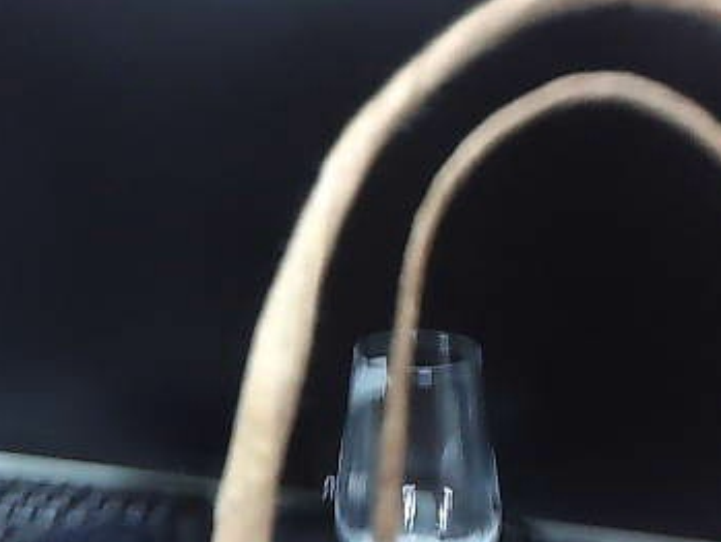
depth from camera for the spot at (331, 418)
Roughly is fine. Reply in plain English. Close to 0.59 m.
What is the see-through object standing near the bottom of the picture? A clear drinking glass.
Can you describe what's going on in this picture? Two blurry tan strips arch across the view, close to the camera, and may be part of the gripper. Behind them stands a clear glass against a large, very dark background. At the lower left there is a pale edge with a dark, bumpy-looking surface below it.
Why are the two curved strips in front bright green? They aren't green; the curved strips are a tan or beige colour.
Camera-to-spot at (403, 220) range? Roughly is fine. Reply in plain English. About 0.55 m.
